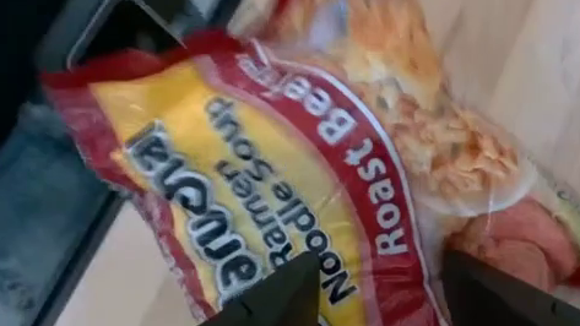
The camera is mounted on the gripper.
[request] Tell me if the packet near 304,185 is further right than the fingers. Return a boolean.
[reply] false
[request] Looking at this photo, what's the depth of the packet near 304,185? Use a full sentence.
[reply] Relative to the camera, the packet near 304,185 sits at a depth of 10.4 centimeters.
